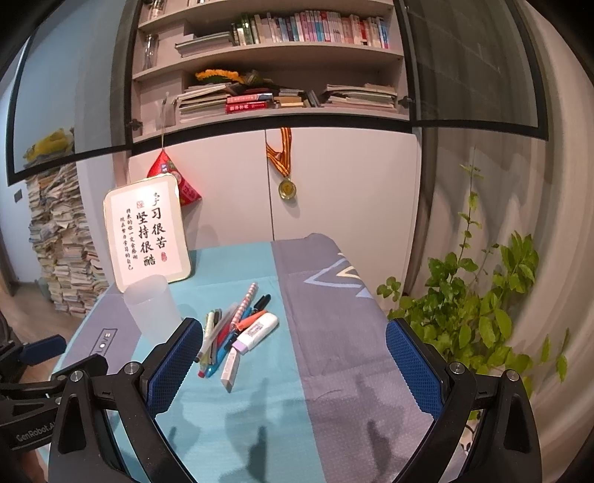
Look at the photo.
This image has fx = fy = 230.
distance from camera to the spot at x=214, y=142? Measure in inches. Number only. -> 24.7
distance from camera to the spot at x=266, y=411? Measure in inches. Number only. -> 8.1
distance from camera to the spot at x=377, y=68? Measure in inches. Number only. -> 27.1
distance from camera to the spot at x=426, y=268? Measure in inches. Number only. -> 33.6
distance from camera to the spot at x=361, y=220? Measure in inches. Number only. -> 30.5
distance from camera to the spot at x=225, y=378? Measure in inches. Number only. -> 9.1
